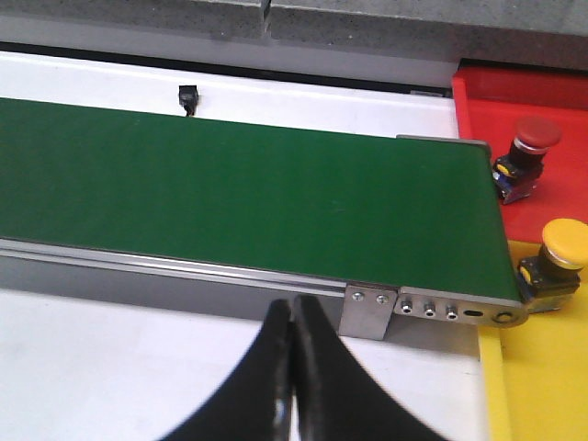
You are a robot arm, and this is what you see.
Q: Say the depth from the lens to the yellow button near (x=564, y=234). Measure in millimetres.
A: The yellow button near (x=564, y=234) sits about 308mm away.
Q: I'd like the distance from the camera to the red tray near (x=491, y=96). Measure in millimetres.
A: Close to 528mm.
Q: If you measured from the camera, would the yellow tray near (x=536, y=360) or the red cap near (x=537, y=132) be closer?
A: It's the yellow tray.
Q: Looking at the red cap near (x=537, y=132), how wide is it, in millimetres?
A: I'd estimate 35mm.
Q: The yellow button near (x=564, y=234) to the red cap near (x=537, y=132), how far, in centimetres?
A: About 10.8cm apart.
